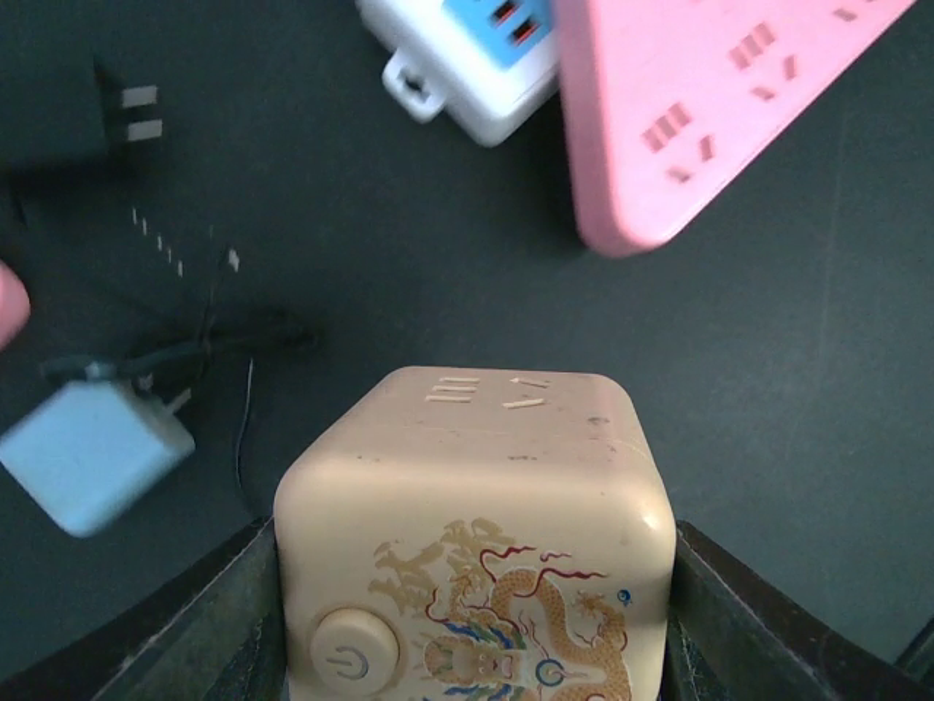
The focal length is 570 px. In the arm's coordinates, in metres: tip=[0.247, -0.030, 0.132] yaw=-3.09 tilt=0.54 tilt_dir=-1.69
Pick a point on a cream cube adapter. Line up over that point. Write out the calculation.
Cream cube adapter: at (475, 529)
Going straight down, the gripper lands at: (472, 552)
Error right in the picture ≈ -0.001 m
Error up in the picture ≈ 0.008 m
Picture right, in the arm's axes = (cos(yaw), sin(yaw)) = (cos(-3.09), sin(-3.09)) = (-0.999, -0.052)
Picture up, in the arm's axes = (-sin(yaw), cos(yaw)) = (0.052, -0.999)
Move = error right × picture right + error up × picture up = -0.001 × (-0.999, -0.052) + 0.008 × (0.052, -0.999) = (0.001, -0.008) m
Target = tip + move = (0.247, -0.030) + (0.001, -0.008) = (0.248, -0.038) m
Length of the move = √(0.001² + (-0.008)²) = 0.008 m
Already lined up (within 0.02 m)? 0.008 < 0.02, so yes
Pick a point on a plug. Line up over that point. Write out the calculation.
Plug: at (63, 113)
Going straight down, the gripper lands at: (472, 552)
Error right in the picture ≈ -0.133 m
Error up in the picture ≈ 0.123 m
Picture right, in the arm's axes = (cos(yaw), sin(yaw)) = (cos(-3.09), sin(-3.09)) = (-0.999, -0.052)
Picture up, in the arm's axes = (-sin(yaw), cos(yaw)) = (0.052, -0.999)
Move = error right × picture right + error up × picture up = -0.133 × (-0.999, -0.052) + 0.123 × (0.052, -0.999) = (0.139, -0.116) m
Target = tip + move = (0.247, -0.030) + (0.139, -0.116) = (0.386, -0.146) m
Length of the move = √(0.139² + (-0.116)²) = 0.181 m
Already lined up (within 0.02 m)? 0.181 ≥ 0.02, so no
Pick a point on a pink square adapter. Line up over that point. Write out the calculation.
Pink square adapter: at (679, 88)
Going straight down, the gripper lands at: (472, 552)
Error right in the picture ≈ 0.075 m
Error up in the picture ≈ 0.128 m
Picture right, in the arm's axes = (cos(yaw), sin(yaw)) = (cos(-3.09), sin(-3.09)) = (-0.999, -0.052)
Picture up, in the arm's axes = (-sin(yaw), cos(yaw)) = (0.052, -0.999)
Move = error right × picture right + error up × picture up = 0.075 × (-0.999, -0.052) + 0.128 × (0.052, -0.999) = (-0.068, -0.132) m
Target = tip + move = (0.247, -0.030) + (-0.068, -0.132) = (0.179, -0.162) m
Length of the move = √((-0.068)² + (-0.132)²) = 0.148 m
Already lined up (within 0.02 m)? 0.148 ≥ 0.02, so no
